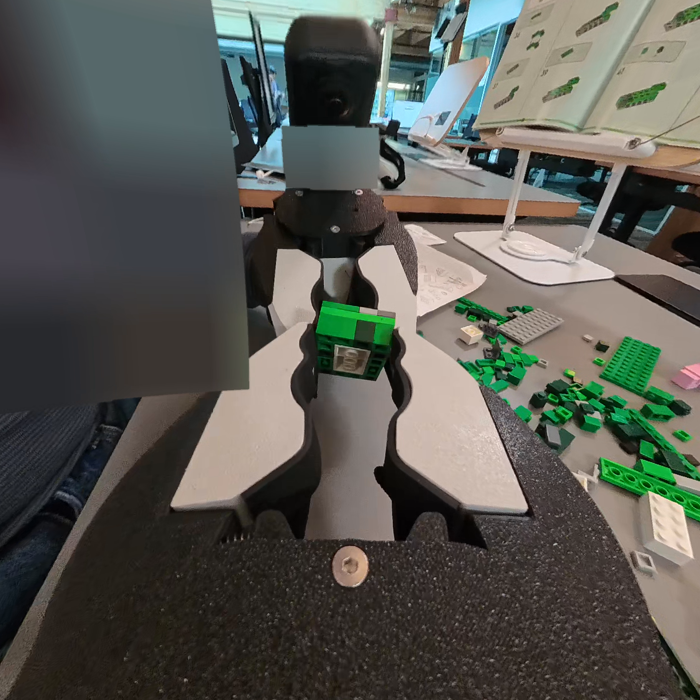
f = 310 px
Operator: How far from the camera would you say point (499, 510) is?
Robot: about 6 centimetres
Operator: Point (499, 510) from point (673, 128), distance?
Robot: about 49 centimetres
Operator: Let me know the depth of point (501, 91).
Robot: about 48 centimetres
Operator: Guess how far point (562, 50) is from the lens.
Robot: about 40 centimetres
